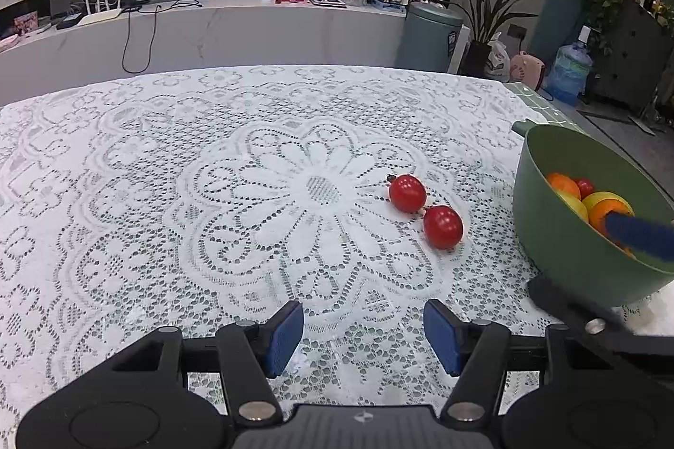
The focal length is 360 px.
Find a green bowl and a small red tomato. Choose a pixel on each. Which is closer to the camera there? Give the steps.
Green bowl: pixel (560, 243), depth: about 22.7 cm
Small red tomato: pixel (444, 228), depth: about 26.4 cm
Depths: 22.7 < 26.4
Answer: green bowl
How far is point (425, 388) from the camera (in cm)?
19.2
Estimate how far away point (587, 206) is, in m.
0.300
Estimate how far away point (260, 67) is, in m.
0.473
